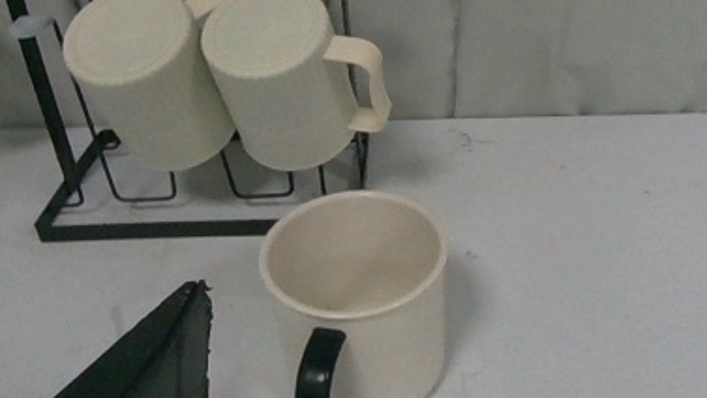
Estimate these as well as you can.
To get closer to the cup, which way should the gripper slide sideways in the camera's view, right or left?

Left

Would you disagree or agree with calling it a mistake to say the cup is right of the gripper from the camera's view?

Agree

